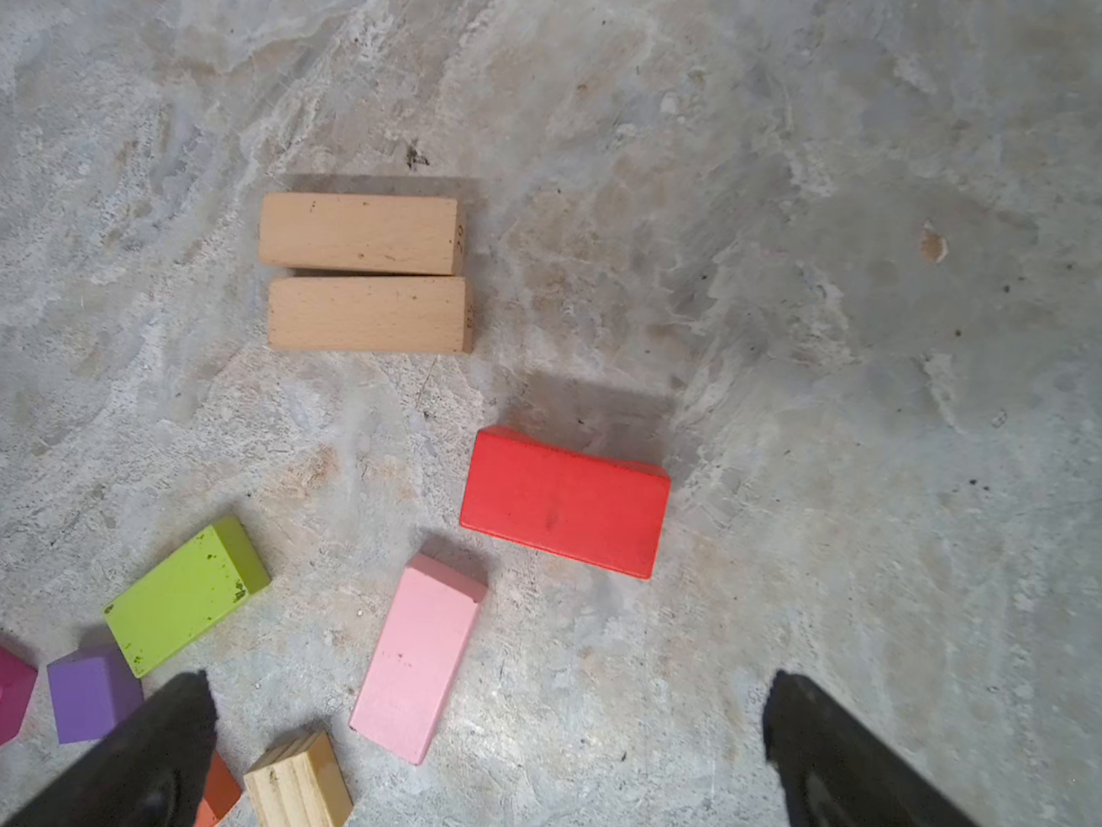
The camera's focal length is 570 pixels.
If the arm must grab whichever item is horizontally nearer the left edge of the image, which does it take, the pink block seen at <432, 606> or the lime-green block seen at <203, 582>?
the lime-green block
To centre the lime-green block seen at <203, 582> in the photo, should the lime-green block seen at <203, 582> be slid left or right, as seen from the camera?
right
